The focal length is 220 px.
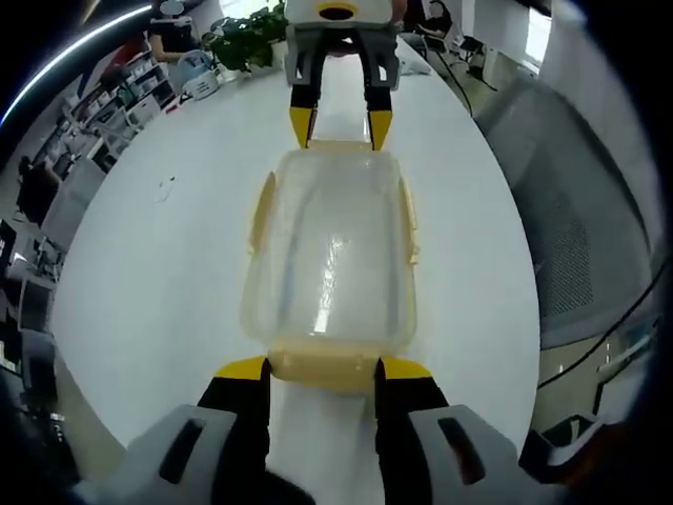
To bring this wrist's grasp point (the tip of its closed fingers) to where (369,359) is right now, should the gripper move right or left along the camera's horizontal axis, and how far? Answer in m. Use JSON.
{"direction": "right", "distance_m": 0.023}

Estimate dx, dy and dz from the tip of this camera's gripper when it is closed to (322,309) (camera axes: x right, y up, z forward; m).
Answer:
(-0.003, 0.015, 0.015)

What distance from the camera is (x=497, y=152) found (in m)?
0.303

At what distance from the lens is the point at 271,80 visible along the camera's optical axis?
51.0 centimetres

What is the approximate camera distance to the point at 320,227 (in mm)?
165

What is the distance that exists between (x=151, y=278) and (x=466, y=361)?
1.322ft

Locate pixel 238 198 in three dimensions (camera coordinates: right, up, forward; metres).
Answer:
(-0.129, 0.078, 0.282)

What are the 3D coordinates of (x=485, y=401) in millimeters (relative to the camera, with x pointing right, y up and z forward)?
(149, -142, 141)

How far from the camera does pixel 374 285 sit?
145 mm

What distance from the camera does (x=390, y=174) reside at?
0.186 metres

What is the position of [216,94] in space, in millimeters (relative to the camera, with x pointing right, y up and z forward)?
(-412, 573, 558)

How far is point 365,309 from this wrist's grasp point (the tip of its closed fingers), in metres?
0.032

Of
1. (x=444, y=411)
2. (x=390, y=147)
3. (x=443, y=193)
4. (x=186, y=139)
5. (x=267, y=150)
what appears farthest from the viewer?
(x=186, y=139)

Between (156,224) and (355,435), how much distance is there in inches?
16.17

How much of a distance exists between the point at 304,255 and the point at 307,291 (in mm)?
27

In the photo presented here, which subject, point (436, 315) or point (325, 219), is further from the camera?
point (436, 315)

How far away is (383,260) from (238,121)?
0.456 meters

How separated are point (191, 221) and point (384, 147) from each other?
0.992 ft

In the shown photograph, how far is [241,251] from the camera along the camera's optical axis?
0.243 m

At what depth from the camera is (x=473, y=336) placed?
0.567ft

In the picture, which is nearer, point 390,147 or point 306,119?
point 306,119

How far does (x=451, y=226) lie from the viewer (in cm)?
22.6

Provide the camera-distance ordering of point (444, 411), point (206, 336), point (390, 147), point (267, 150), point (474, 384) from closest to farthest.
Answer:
point (444, 411), point (474, 384), point (206, 336), point (390, 147), point (267, 150)

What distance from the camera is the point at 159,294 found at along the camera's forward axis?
0.233 m

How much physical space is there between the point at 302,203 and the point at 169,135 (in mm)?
638

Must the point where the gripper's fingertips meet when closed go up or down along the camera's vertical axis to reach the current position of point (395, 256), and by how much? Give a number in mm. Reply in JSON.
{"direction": "up", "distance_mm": 50}

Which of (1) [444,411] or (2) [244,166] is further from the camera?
(2) [244,166]
